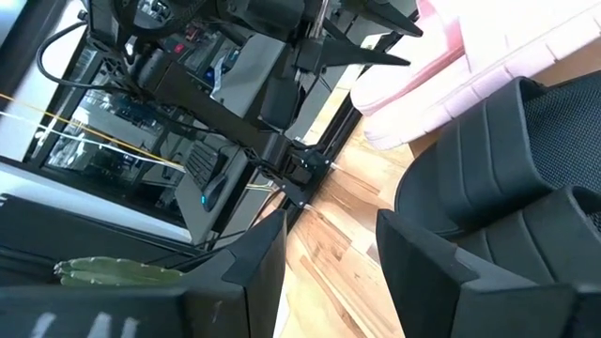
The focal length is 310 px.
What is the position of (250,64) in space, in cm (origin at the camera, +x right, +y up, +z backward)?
(-20.9, 38.7, -112.0)

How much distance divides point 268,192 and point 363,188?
35.8 cm

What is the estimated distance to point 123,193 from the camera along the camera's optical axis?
3360 mm

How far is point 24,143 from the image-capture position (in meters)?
2.96

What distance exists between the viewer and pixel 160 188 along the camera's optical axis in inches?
137.40

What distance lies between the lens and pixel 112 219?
10.377ft

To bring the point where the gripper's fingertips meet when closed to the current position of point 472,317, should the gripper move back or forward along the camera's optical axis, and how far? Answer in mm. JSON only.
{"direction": "back", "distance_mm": 55}

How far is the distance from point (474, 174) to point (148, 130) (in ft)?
12.22

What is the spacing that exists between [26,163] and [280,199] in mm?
3555

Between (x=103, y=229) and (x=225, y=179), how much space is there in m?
2.71

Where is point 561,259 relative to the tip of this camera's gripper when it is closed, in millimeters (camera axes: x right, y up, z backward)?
(114, -26, -39)

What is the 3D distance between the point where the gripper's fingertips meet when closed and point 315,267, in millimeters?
493

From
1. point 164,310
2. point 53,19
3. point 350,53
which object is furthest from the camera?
point 53,19

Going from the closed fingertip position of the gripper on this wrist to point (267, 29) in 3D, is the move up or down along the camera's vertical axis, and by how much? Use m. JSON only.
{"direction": "up", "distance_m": 0.153}

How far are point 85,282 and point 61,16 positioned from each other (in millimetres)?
3445

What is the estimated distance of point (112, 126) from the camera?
127.50 inches

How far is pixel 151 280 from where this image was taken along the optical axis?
0.47 m

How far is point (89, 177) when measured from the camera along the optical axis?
3275 mm

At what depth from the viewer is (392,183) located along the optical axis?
522 mm

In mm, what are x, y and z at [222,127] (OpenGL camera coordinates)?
(-153, 76, -547)

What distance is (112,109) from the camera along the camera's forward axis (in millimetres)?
3200

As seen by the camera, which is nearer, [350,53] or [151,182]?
[350,53]

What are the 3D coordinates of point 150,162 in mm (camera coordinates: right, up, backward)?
(-1780, 74, -3451)

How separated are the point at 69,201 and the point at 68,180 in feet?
0.80

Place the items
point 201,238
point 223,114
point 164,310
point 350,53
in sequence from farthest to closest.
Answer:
1. point 201,238
2. point 223,114
3. point 350,53
4. point 164,310

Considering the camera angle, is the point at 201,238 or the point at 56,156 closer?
the point at 201,238

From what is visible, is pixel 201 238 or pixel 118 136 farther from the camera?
pixel 118 136
